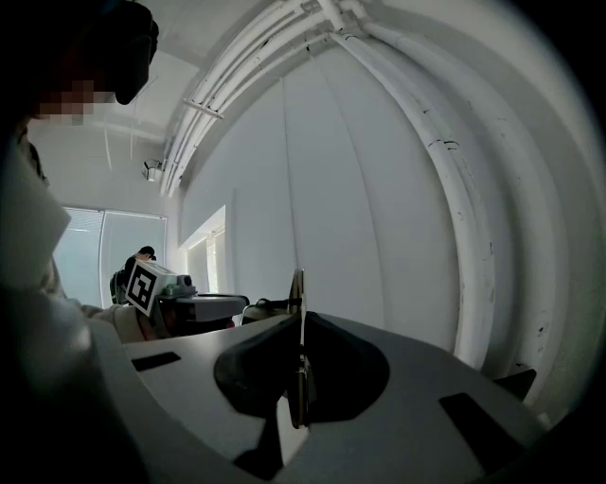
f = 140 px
Q1. From this vantage point, how far off is the white wall at pixel x=370, y=188? No need to be exact.
A1. 41 centimeters

Q2. From this vantage point, how far off is the point at x=221, y=188? No need to be exact.
A2. 107 centimeters

Q3. From this vantage point, how far off is the point at x=210, y=199? No need to be exact.
A3. 120 centimeters

Q4. From this vantage point, how far off is the point at x=320, y=306? No need to be exact.
A4. 49 centimeters

Q5. From this vantage point, how far off is the point at x=174, y=224? No need to be exact.
A5. 218 centimeters

Q6. From this vantage point, how far off is the point at x=303, y=127? No need to be exact.
A6. 59 centimeters

